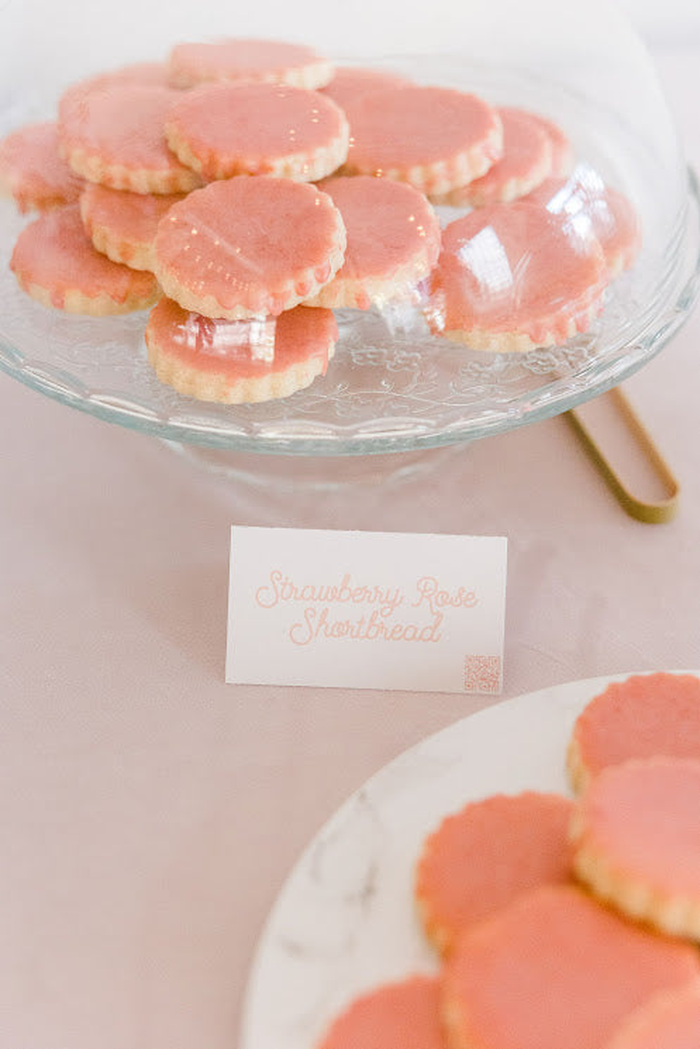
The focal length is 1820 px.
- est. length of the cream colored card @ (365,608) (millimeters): 91
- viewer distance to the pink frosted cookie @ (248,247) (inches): 23.3
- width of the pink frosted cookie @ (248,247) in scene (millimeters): 62
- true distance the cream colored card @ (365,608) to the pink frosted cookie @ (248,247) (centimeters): 12.5
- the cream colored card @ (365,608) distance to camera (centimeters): 60.4
